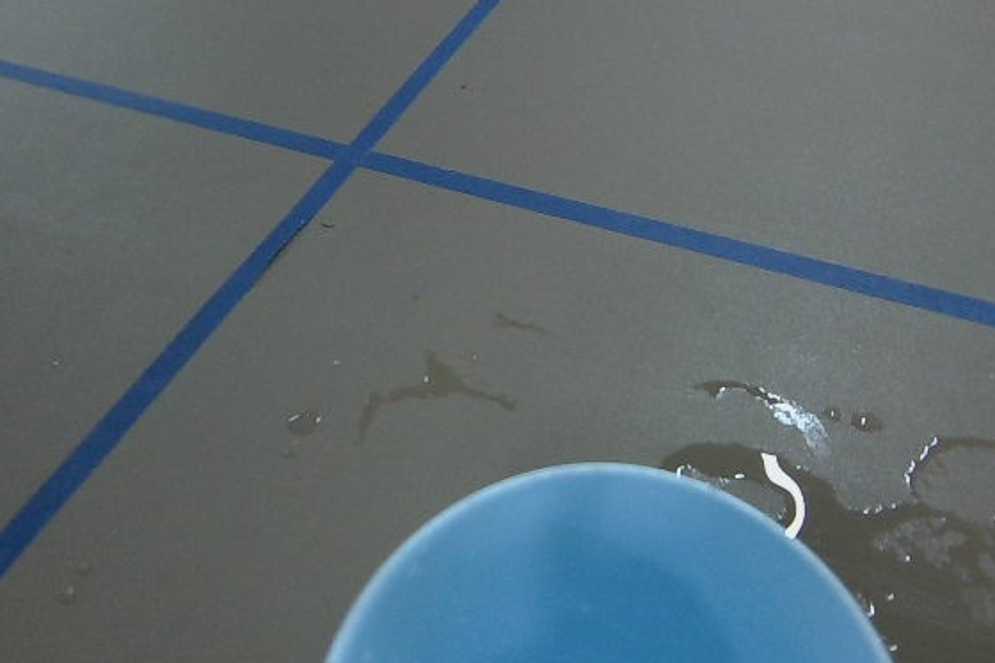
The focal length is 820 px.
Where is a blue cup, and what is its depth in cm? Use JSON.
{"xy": [587, 598], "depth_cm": 15.6}
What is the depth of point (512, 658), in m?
0.159
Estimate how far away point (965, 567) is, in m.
0.202
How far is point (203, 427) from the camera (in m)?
0.237
